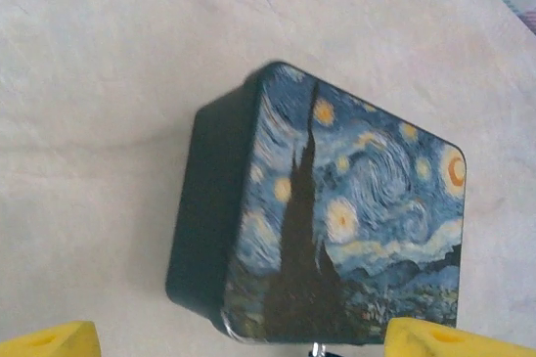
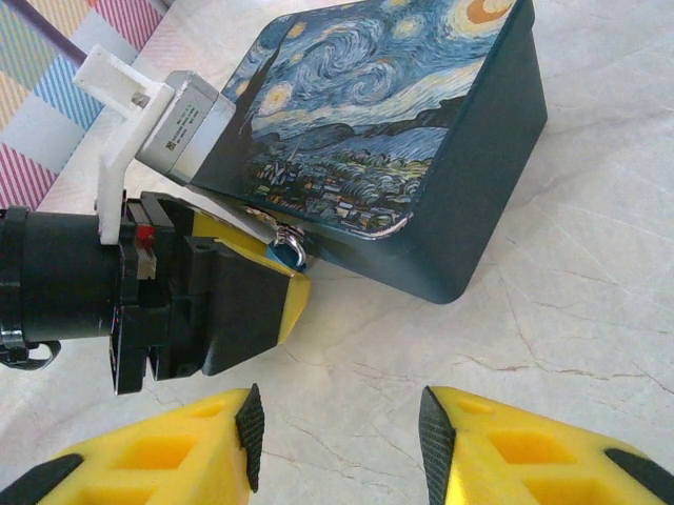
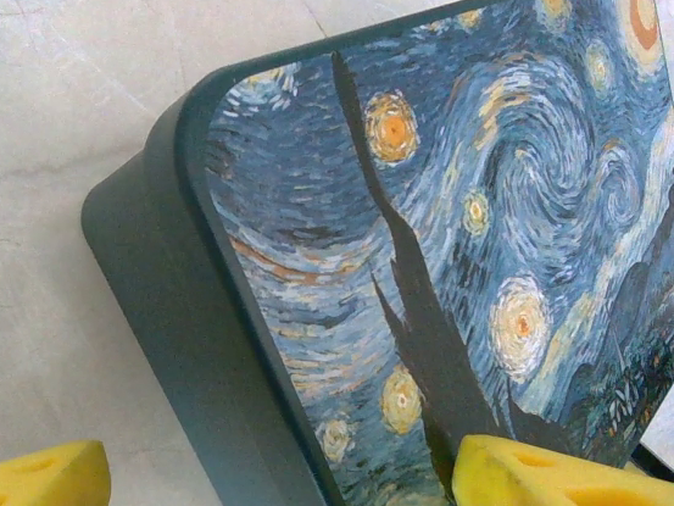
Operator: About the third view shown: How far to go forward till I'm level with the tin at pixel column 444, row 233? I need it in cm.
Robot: Approximately 2.4 centimeters
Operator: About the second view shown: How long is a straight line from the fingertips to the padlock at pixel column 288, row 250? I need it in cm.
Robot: Approximately 14.2 centimeters
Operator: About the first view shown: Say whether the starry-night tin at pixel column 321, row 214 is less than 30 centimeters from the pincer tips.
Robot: Yes
